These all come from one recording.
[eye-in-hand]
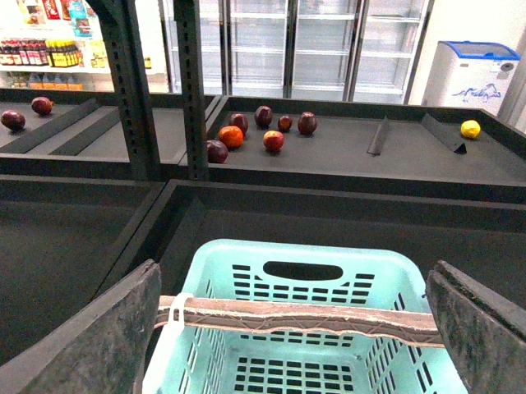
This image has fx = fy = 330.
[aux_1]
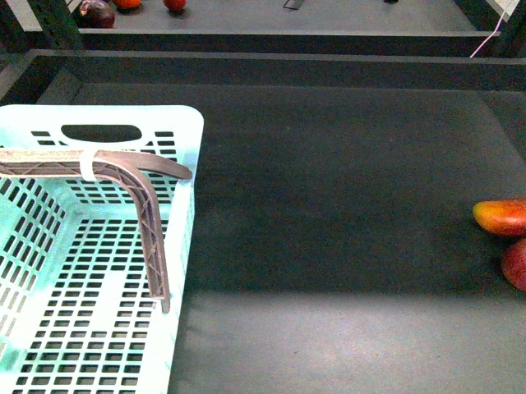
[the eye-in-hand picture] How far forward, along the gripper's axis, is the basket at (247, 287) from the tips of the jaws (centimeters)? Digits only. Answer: 27.3
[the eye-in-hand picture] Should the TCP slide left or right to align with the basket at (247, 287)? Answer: left
